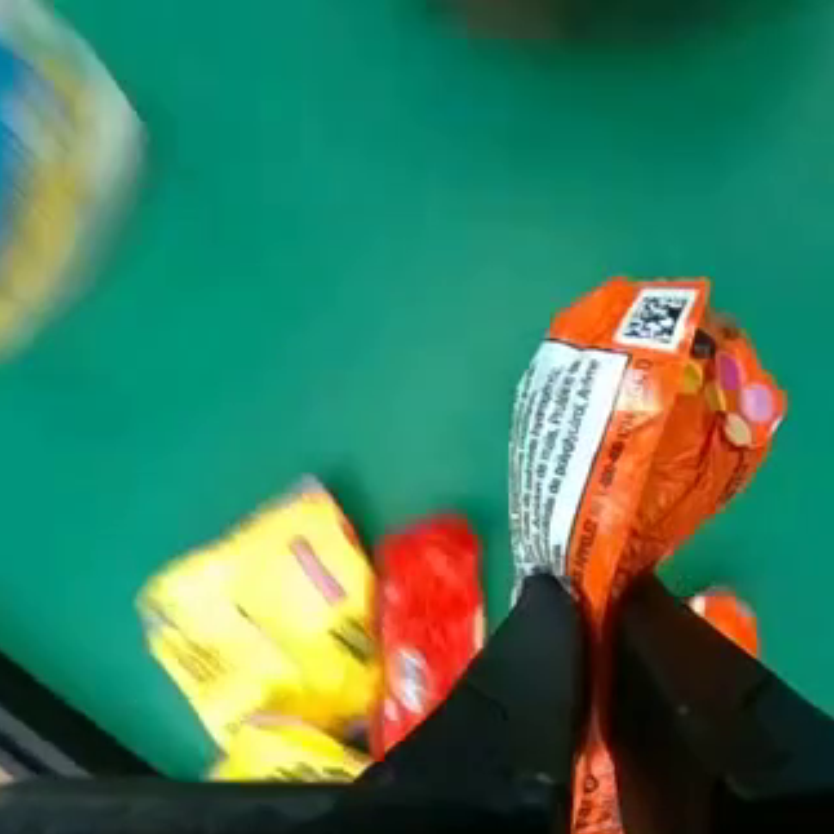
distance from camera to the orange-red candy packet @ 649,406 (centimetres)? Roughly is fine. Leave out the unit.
10
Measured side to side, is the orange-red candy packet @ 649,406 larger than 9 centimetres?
no
